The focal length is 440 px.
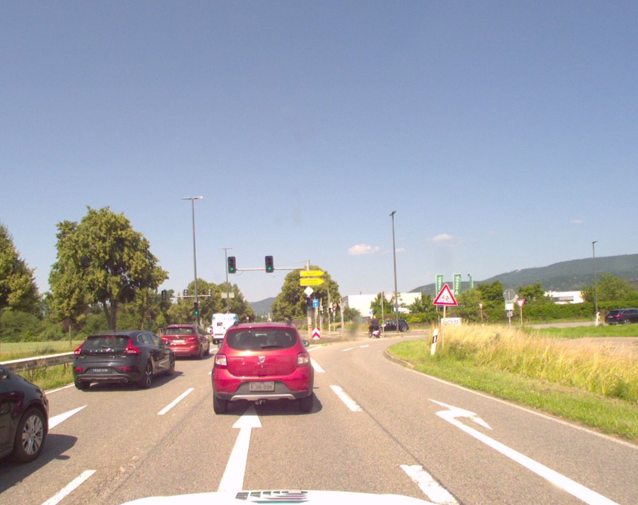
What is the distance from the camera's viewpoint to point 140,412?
7.16 m

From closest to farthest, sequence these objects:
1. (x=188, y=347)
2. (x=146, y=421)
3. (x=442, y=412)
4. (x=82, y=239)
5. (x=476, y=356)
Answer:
(x=146, y=421)
(x=442, y=412)
(x=476, y=356)
(x=188, y=347)
(x=82, y=239)

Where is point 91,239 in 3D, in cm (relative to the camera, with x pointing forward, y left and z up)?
(5076, 2710, 157)

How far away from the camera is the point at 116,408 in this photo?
24.8 ft

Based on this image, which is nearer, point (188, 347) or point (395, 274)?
point (188, 347)

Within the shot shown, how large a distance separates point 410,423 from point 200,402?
3.97 m

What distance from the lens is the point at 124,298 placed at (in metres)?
57.8

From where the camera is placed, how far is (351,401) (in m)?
8.24

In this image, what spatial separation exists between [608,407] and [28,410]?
8544 mm

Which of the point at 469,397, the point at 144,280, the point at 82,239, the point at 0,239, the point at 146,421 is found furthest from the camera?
the point at 144,280

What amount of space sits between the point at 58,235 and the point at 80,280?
6433 mm

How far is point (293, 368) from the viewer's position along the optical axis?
708 cm

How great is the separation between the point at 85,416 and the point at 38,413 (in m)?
2.35

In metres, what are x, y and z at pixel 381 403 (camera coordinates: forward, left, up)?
(8.01, -1.13, -2.74)

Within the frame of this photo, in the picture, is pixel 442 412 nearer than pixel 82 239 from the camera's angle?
Yes

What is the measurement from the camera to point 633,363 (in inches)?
380

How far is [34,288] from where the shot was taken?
3269cm

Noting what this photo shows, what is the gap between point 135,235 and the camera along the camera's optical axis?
2224 inches

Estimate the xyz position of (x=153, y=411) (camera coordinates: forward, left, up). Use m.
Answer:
(7.20, 2.91, -2.73)

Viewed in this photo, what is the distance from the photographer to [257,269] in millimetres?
37339

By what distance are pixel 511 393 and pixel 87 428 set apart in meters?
7.69

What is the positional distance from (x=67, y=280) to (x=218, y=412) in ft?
145
